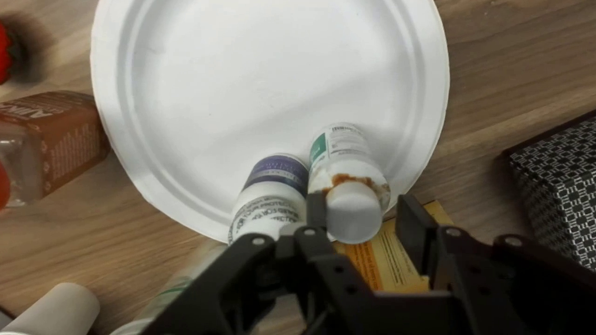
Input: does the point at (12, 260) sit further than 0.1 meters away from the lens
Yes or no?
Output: yes
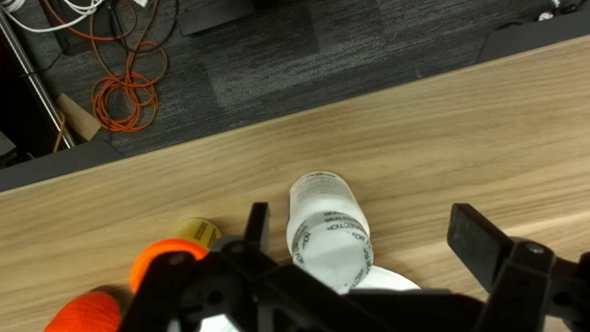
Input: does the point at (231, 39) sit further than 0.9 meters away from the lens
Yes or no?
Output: yes
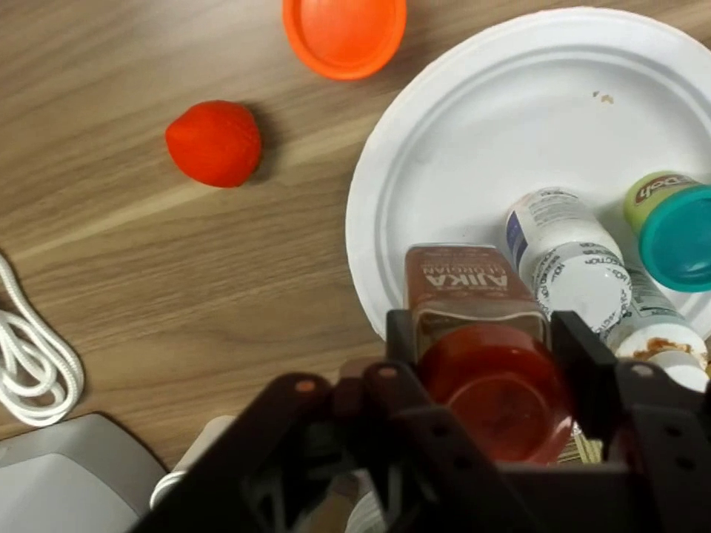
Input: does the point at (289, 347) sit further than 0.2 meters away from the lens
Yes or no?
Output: yes
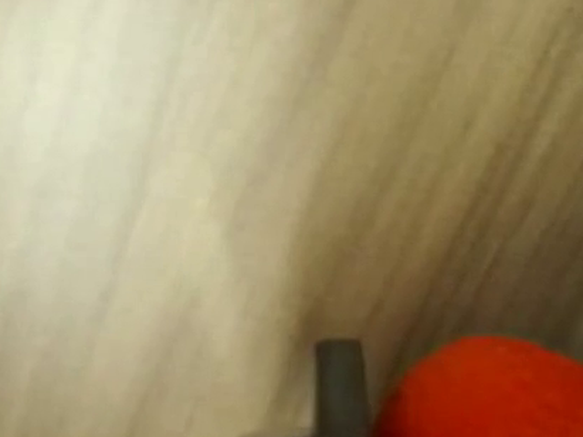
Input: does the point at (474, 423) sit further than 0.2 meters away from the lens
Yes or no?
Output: no
